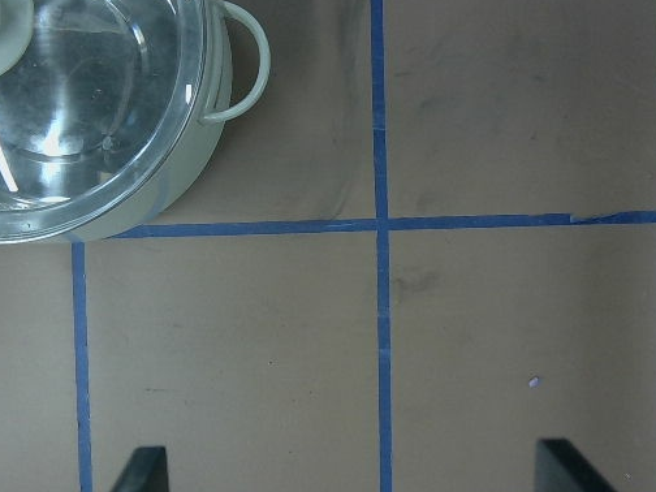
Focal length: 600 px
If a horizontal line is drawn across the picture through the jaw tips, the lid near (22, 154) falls above it.
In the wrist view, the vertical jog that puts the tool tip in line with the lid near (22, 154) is 3.4 inches up.
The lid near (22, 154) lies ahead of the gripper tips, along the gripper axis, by 9.0 inches.
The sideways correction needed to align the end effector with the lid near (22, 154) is 7.5 inches to the left.
